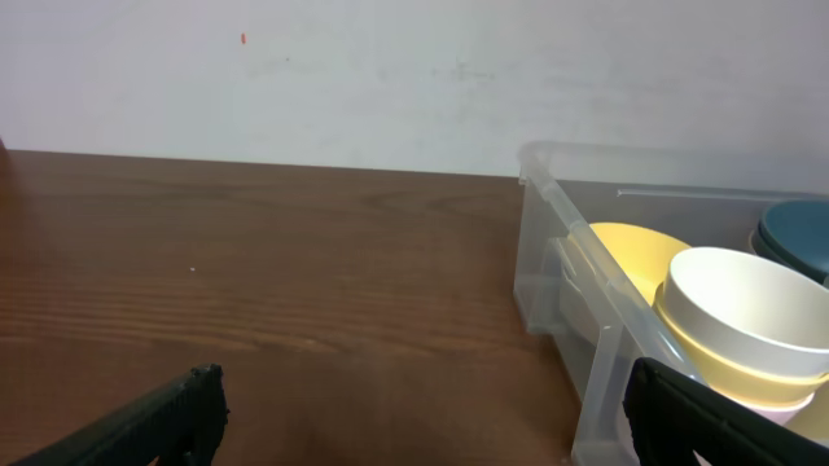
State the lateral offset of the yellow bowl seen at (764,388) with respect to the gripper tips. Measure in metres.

0.151 to the right

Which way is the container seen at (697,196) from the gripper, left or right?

right

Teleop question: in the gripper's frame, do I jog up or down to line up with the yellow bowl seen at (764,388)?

down

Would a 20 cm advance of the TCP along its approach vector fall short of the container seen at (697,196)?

yes

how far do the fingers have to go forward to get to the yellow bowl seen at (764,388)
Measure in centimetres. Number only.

6.2

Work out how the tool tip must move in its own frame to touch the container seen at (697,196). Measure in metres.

0.254 to the right, 0.064 down, 0.285 forward

